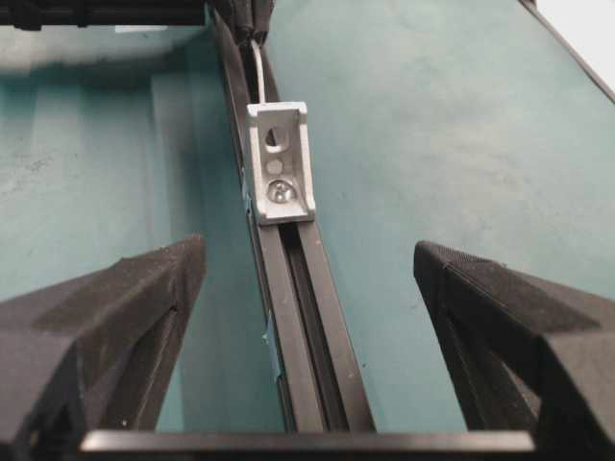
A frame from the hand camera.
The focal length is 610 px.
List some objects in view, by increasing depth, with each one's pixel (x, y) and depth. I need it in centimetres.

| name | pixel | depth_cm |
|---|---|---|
| black aluminum rail | [320, 382] | 15.6 |
| silver metal bracket | [278, 163] | 20.3 |

